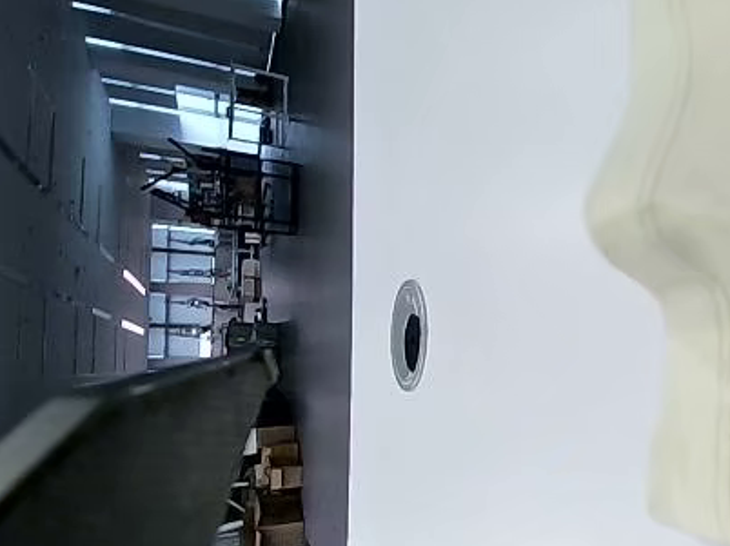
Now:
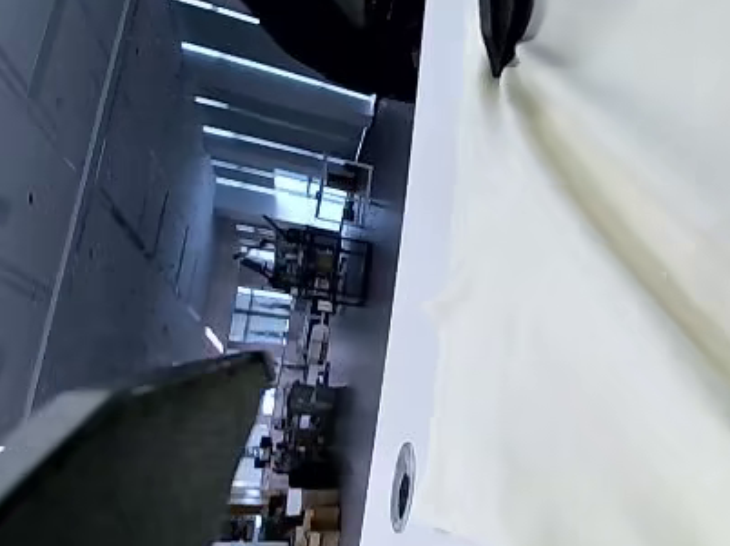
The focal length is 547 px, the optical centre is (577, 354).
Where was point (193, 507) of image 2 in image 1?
on the gripper
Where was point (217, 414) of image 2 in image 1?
on the gripper
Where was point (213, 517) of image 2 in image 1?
on the gripper
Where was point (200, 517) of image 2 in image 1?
on the gripper
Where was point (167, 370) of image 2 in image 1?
on the gripper
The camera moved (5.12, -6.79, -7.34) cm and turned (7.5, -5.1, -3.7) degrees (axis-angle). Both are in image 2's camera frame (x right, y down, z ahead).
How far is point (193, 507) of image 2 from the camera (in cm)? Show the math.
Same point in image 1: it moves with the camera, so can't triangulate
Depth ≈ 7.4 cm
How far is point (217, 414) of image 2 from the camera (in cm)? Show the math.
Same point in image 1: it moves with the camera, so can't triangulate
Depth ≈ 7.9 cm
